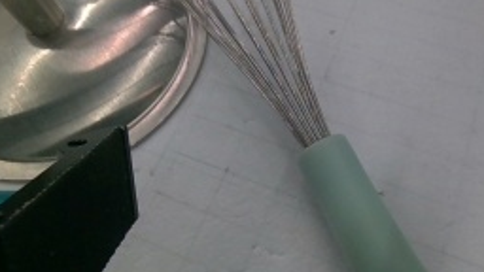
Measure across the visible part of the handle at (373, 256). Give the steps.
Physical span ≈ 2.2 cm
Opposite edges: (350, 271), (403, 238)
Span in pixels = √((403 − 350)² + (271 − 238)²) = 62 px
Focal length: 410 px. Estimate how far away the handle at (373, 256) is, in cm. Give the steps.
Distance = focal length × physical span / span in pixels = 410 × 2.2 / 62 = 14.5 cm
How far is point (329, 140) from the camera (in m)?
0.16
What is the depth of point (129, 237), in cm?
16.9
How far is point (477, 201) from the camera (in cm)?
17.1
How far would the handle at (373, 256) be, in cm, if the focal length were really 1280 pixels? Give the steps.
Distance = focal length × physical span / span in pixels = 1280 × 2.2 / 62 = 45.4 cm
